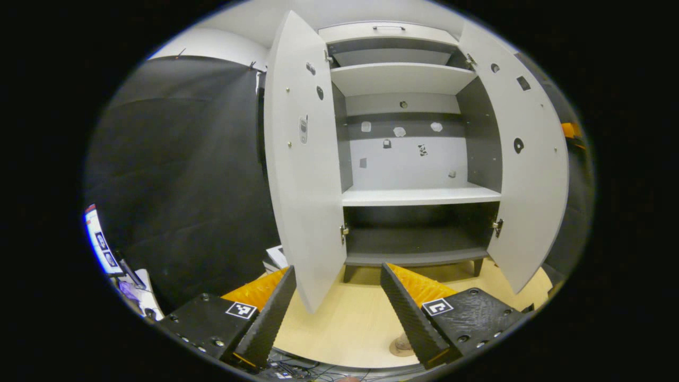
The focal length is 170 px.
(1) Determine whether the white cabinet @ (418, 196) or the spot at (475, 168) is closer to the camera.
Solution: The white cabinet @ (418, 196).
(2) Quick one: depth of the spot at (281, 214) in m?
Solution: ~0.196m.
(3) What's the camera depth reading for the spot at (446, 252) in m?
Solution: ~0.390m.
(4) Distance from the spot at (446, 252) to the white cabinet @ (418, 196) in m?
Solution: ~0.211m.
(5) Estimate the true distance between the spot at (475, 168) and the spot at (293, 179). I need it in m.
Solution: ~0.608m.
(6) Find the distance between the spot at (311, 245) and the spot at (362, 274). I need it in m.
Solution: ~0.366m.
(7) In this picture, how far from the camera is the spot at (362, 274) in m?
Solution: ~0.522m.
